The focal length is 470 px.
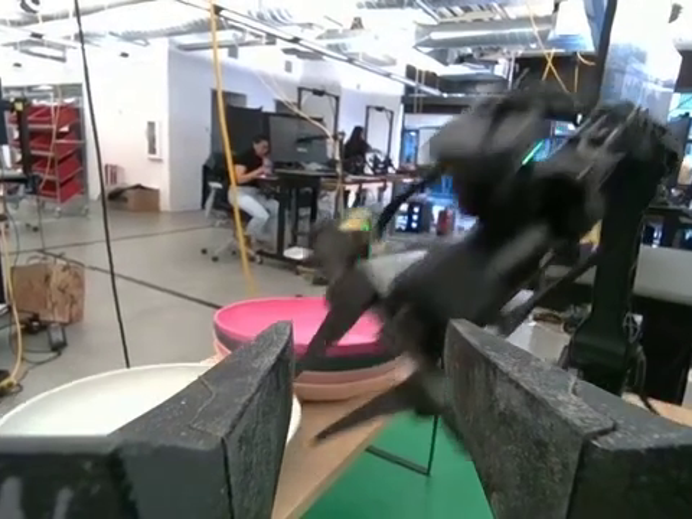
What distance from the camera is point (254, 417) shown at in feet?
0.23

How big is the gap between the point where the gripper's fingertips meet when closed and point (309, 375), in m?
0.29

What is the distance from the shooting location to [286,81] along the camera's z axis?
18.360 ft

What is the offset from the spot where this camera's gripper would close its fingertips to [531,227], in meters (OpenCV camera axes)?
(0.110, -0.040, 0.188)

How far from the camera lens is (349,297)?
0.31m

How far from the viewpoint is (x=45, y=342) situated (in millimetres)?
2498

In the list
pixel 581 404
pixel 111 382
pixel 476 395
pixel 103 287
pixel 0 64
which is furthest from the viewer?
pixel 0 64

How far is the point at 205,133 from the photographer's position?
20.337ft

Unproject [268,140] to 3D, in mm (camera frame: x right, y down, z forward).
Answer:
(-695, -1066, 4182)

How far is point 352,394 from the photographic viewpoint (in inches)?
16.02

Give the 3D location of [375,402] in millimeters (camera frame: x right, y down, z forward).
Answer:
(18, 91, 296)

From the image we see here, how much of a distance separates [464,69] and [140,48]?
4018 mm

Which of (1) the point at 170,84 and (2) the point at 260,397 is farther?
(1) the point at 170,84

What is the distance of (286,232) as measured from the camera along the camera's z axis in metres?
4.53

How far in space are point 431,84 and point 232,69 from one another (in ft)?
7.87

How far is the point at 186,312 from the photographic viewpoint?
3.09 meters

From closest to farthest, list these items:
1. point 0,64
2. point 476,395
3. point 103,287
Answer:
point 476,395 < point 103,287 < point 0,64

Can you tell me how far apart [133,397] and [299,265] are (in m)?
3.84

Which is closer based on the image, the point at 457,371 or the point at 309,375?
the point at 457,371

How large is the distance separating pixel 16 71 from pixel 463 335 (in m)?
6.54

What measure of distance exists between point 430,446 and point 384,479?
9.1 cm

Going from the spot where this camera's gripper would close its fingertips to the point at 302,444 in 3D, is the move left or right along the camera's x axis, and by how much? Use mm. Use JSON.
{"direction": "left", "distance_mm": 40}

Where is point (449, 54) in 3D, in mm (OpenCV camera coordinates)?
(1146, -2291, 5256)

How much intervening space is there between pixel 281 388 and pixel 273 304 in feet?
1.45

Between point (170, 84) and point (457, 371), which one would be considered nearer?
point (457, 371)

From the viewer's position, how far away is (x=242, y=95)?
5736 mm

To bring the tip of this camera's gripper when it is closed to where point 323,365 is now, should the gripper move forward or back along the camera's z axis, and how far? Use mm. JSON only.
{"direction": "forward", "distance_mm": 279}
